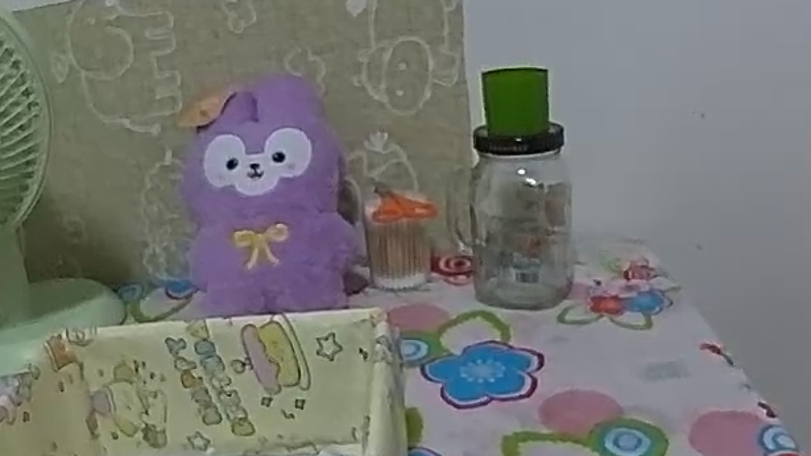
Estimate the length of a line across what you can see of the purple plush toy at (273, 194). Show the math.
Real size ≈ 13.1 cm
Opposite edges: (185, 203), (338, 188)
Apparent size = √((338 − 185)² + (203 − 188)²) = 154 px
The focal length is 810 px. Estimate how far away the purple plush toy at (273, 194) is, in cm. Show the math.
Depth = focal length × real size / apparent size = 810 × 13.1 / 154 = 68.9 cm
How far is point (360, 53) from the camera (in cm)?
71.2
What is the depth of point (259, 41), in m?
0.703
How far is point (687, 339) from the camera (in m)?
0.581
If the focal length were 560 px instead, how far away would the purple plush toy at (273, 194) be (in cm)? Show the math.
Depth = focal length × real size / apparent size = 560 × 13.1 / 154 = 47.6 cm
